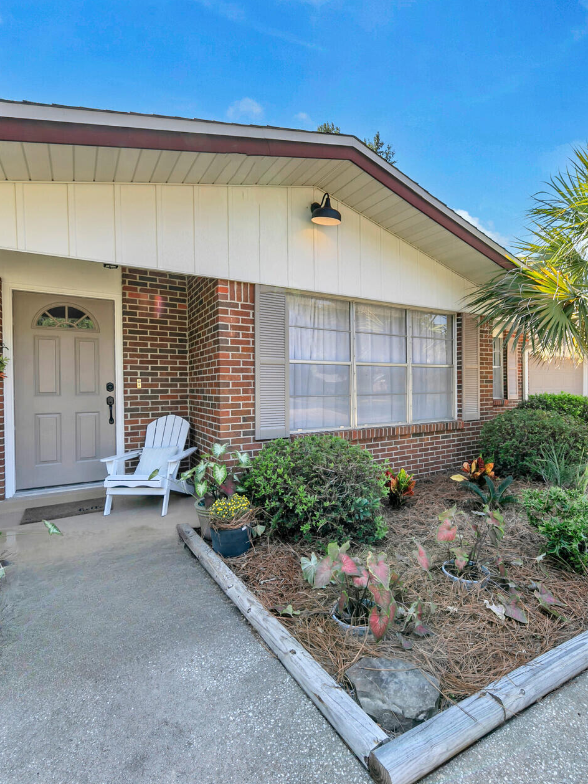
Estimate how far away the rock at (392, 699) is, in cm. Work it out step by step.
Endpoints: (350, 684), (439, 684)
True size ≈ 35.2 cm
Size in the image = 439 - 350 = 89 px
Focal length ≈ 440 px
Depth = focal length × true size / size in the image = 440 × 35.2 / 89 = 174.0 cm
